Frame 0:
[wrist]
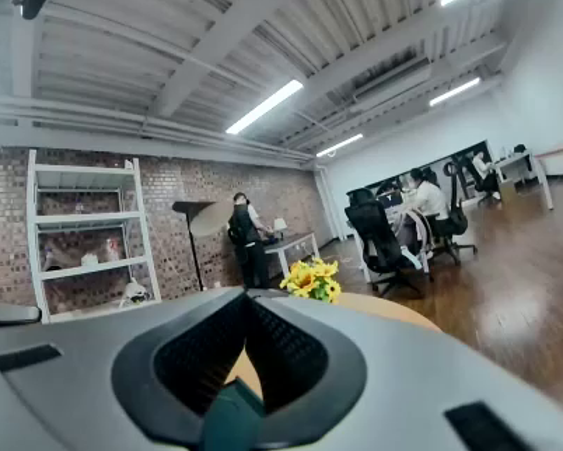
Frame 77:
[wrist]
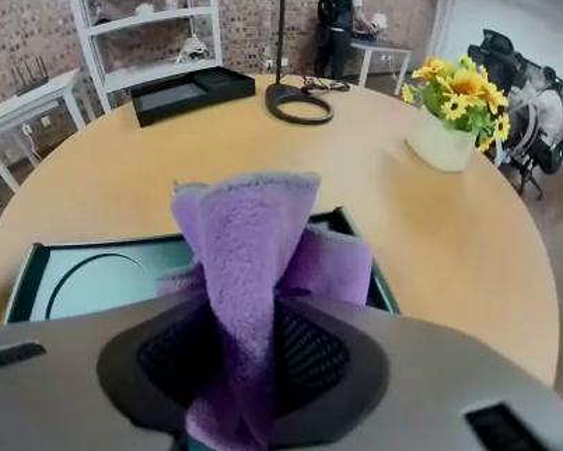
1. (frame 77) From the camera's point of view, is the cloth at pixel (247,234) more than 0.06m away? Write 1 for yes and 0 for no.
1
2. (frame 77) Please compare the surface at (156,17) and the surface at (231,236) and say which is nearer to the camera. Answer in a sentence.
Weighing the surface at (156,17) against the surface at (231,236) for camera distance, the nearer is the surface at (231,236).
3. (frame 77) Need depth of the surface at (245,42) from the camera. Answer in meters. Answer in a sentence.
Looking through the camera, the surface at (245,42) is about 1.78m away.
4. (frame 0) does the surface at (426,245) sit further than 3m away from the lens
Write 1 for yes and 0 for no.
0
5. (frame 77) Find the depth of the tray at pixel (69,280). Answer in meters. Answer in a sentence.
Measured from the camera, the tray at pixel (69,280) is 0.10m away.
